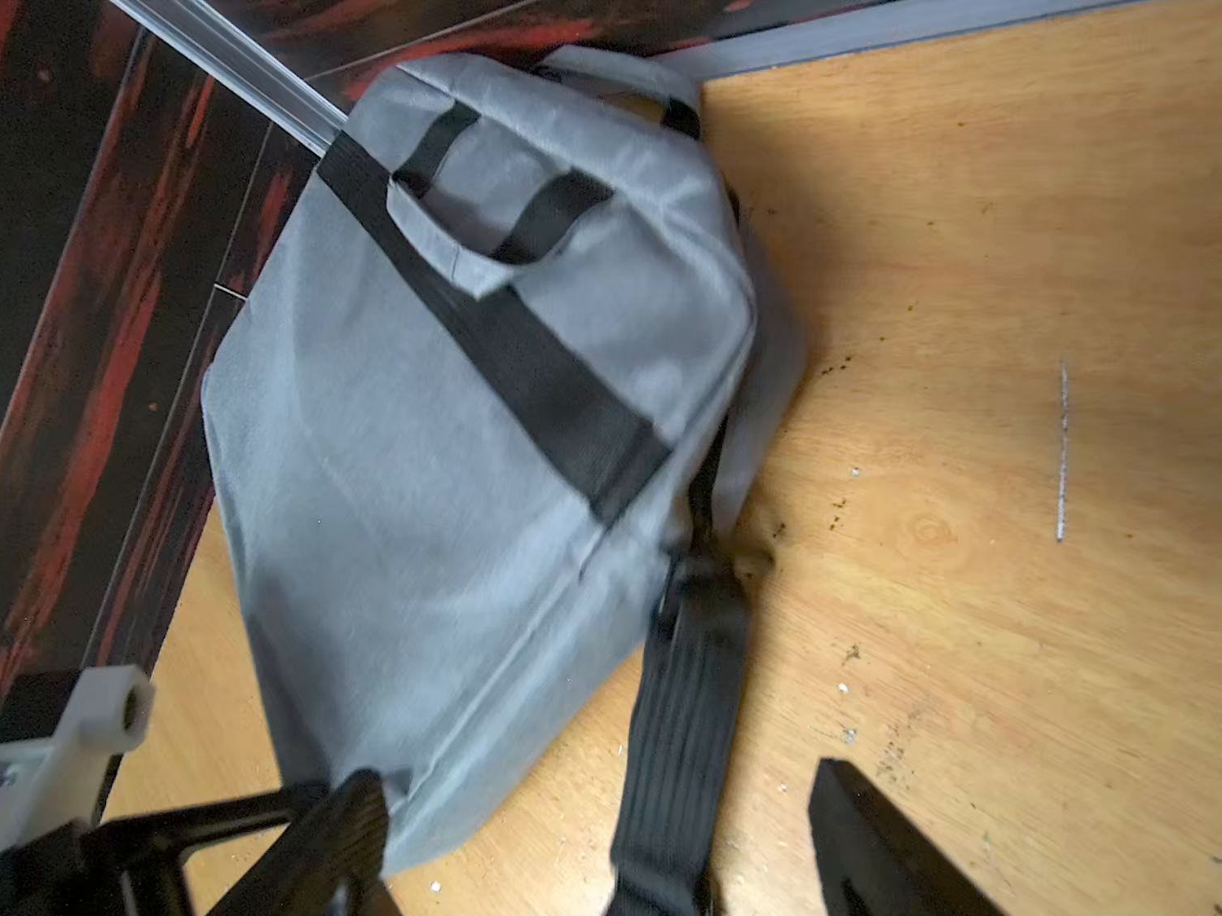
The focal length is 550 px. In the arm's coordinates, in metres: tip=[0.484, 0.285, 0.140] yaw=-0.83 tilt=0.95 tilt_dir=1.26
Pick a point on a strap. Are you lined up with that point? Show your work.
Strap: pixel (686, 719)
Spot straight below the gripper: (790, 738)
Error right in the image ~ -0.033 m
Error up in the image ~ 0.006 m
Image right, in the arm's axes = (cos(yaw), sin(yaw)) = (cos(-0.83), sin(-0.83)) = (0.675, -0.738)
Image up, in the arm's axes = (-sin(yaw), cos(yaw)) = (0.738, 0.675)
Move = error right * image right + error up * image up = -0.033 * (0.675, -0.738) + 0.006 * (0.738, 0.675) = (-0.018, 0.028) m
Goal = tip + move = (0.484, 0.285) + (-0.018, 0.028) = (0.466, 0.313) m
Distance to move = sqrt((-0.018)**2 + 0.028**2) = 0.033 m
Lined up (within 0.02 m)? 0.033 >= 0.02, so no
